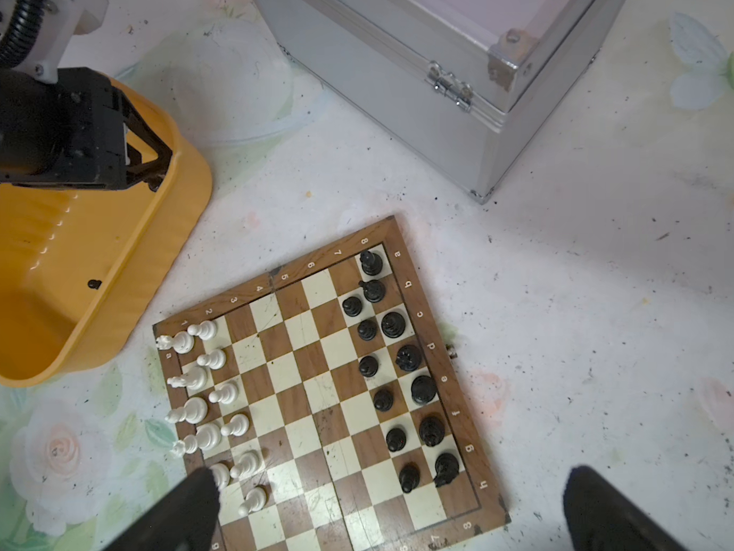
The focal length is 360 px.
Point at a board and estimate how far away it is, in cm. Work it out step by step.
Location: (339, 524)
Opposite edges: (187, 469), (453, 369)
Apparent size = √((453 − 187)² + (469 − 369)²) = 284 px
Physical size ≈ 23.7 cm
Distance from the camera = focal length × physical size ÷ apparent size = 360 × 23.7 ÷ 284 = 30.0 cm
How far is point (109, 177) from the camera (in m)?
0.231
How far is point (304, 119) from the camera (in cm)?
35.1
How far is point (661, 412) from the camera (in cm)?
26.9
